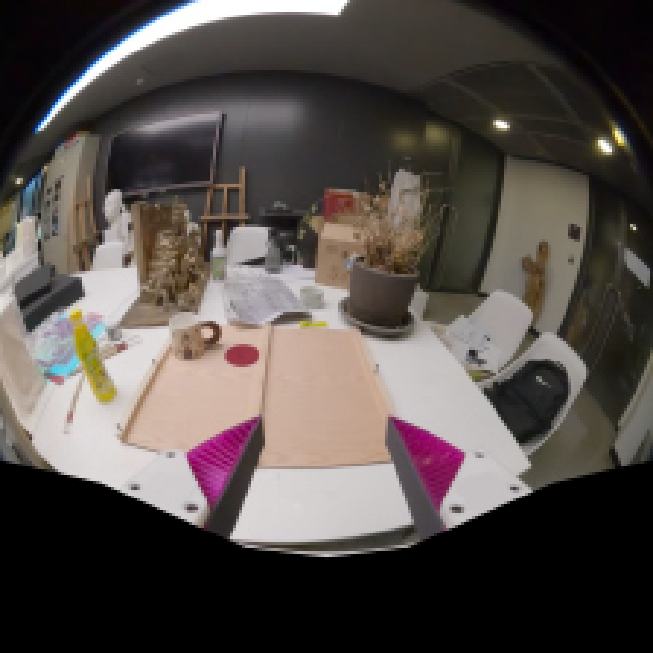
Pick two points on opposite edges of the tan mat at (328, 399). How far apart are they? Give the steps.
True size ≈ 26.2 cm
Edges: (266, 397), (385, 402)
Size in pixels = √((385 - 266)² + (402 - 397)²) = 119 px
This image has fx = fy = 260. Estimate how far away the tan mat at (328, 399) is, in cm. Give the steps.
Depth = focal length · true size / size in pixels = 260 · 26.2 / 119 = 57.2 cm
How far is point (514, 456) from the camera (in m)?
0.403
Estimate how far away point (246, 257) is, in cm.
197.6
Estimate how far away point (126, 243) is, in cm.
195.8
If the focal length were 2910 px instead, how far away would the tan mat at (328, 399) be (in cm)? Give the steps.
Depth = focal length · true size / size in pixels = 2910 · 26.2 / 119 = 640.7 cm
